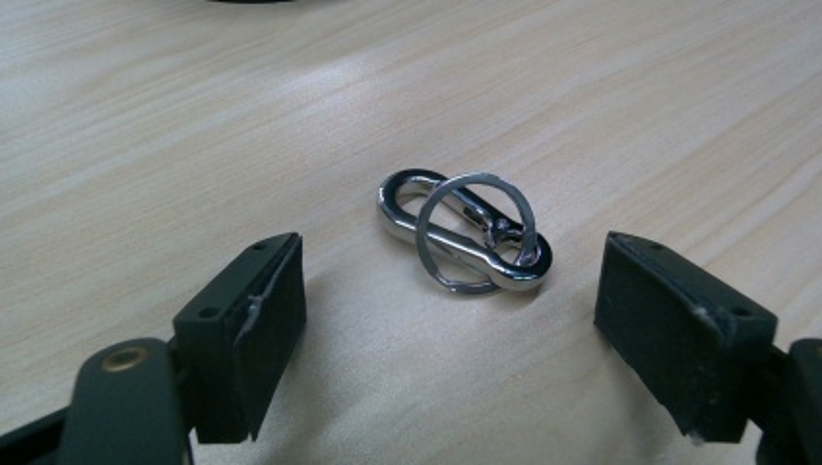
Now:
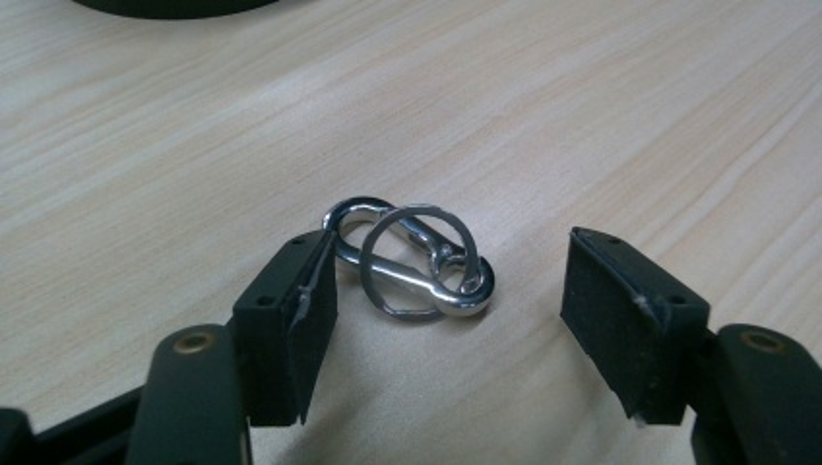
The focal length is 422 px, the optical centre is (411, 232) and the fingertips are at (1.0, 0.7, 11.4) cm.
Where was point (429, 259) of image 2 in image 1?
[485, 233]
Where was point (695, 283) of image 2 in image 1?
[765, 282]
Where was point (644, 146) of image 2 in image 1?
[709, 140]
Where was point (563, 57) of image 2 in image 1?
[623, 51]
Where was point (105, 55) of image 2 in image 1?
[180, 31]
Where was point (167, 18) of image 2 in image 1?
[237, 1]
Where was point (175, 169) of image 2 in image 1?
[237, 136]
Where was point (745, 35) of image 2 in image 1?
[821, 37]
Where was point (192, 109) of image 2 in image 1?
[257, 82]
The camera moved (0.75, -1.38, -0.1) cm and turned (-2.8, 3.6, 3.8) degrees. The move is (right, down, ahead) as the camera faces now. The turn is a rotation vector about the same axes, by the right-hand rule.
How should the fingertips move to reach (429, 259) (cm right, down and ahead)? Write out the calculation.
In image 1: (485, 233)
Lens distortion: small
Corrected for the turn = (485, 233) rotated by (2.8, -3.6, -3.8) degrees = (457, 208)
Disparity in y = 208 - 259 = -51 px
Pixels from centre = 208 - 232 = -24 px
Depth = (focal length × move down - pixels from centre × move ahead) / disparity = (422 × (-1.38) - (-24) × (-0.1)) / (-51) = (-582.36 - 2.4) / (-51) = -584.76 / (-51) = 11.5 cm
Right of the camera = (x - centre x) × depth / focal length = (429 - 411) × 11.5 / 422 = 0.5 cm
Down from the camera = (y - centre y) × depth / focal length = (259 - 232) × 11.5 / 422 = 0.7 cm
Offset = (right, down, depth) - fingertips = (0.5, 0.7, 11.5) - (1.0, 0.7, 11.4) = (-0.5, 0.0, 0.1) cm
Between the fingers? yes
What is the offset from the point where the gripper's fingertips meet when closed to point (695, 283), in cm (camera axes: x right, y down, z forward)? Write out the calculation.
In image 1: (765, 282)
Lens distortion: small
Corrected for the turn = (765, 282) rotated by (2.8, -3.6, -3.8) degrees = (723, 238)
Disparity in y = 238 - 283 = -45 px
Pixels from centre = 238 - 232 = 6 px
Depth = (focal length × move down - pixels from centre × move ahead) / disparity = (422 × (-1.38) - 6 × (-0.1)) / (-45) = (-582.36 - (-0.6)) / (-45) = -581.76 / (-45) = 12.9 cm
Right of the camera = (x - centre x) × depth / focal length = (695 - 411) × 12.9 / 422 = 8.7 cm
Down from the camera = (y - centre y) × depth / focal length = (283 - 232) × 12.9 / 422 = 1.6 cm
Offset = (right, down, depth) - fingertips = (8.7, 1.6, 12.9) - (1.0, 0.7, 11.4) = (7.7, 0.9, 1.5) cm
Between the fingers? no
